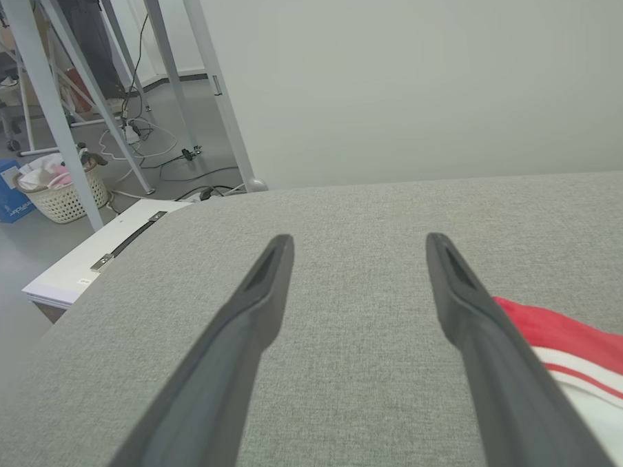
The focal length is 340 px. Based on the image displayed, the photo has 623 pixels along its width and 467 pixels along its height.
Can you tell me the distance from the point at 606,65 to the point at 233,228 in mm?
578

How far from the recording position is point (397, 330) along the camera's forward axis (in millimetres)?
231

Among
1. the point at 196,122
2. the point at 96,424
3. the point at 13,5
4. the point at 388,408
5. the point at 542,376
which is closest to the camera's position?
the point at 542,376

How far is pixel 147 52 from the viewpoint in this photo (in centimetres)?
269.6

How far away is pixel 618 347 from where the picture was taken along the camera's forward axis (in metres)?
0.168

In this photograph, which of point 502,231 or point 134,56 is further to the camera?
point 134,56

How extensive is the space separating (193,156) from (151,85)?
67.27 inches

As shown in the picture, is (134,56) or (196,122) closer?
(196,122)

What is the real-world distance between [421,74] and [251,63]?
28.7 cm

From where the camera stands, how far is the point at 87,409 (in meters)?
0.242

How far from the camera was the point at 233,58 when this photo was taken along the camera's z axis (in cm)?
57.7

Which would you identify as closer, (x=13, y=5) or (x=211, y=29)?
(x=211, y=29)

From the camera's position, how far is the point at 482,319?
7.2 centimetres

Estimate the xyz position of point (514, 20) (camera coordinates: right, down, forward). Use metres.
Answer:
(0.288, -0.305, 0.434)

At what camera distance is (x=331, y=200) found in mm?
393

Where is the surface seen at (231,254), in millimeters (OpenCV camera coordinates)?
(-77, 20, 343)

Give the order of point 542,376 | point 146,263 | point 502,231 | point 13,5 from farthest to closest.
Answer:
point 13,5
point 146,263
point 502,231
point 542,376

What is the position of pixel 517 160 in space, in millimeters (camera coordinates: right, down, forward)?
(367, -131, 559)

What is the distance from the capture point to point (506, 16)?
0.434 m

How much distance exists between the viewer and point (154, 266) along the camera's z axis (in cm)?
36.3

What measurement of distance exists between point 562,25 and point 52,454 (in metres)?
0.704

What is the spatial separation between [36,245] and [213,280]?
1.250 metres

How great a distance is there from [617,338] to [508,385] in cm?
18.2
